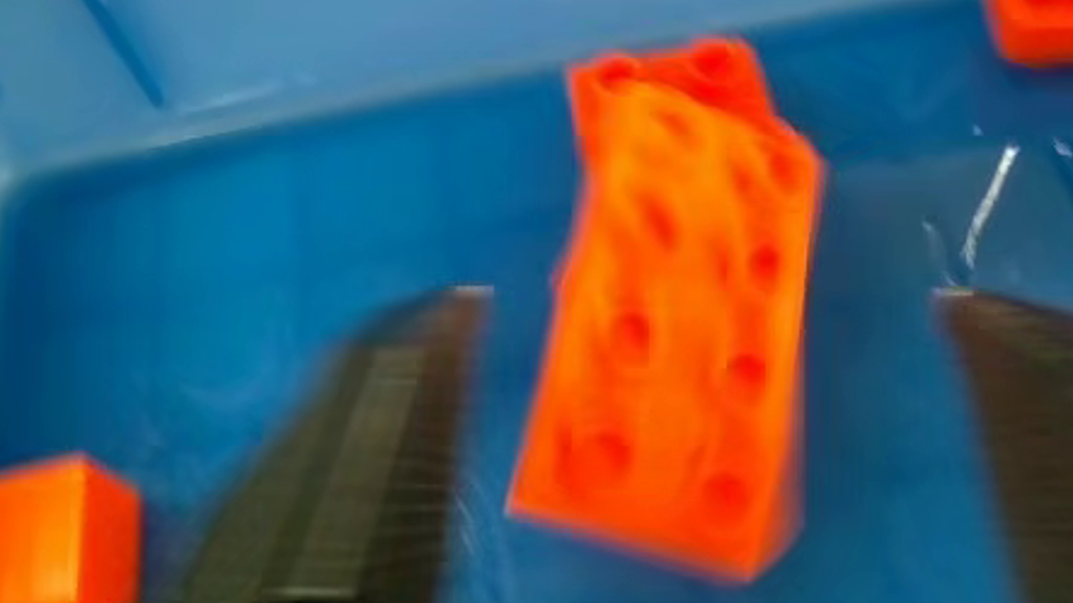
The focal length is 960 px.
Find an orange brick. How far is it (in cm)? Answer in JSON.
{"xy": [681, 328], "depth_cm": 13.3}
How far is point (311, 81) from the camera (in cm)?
18.3
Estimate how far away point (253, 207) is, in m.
0.180
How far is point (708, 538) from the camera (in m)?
0.122
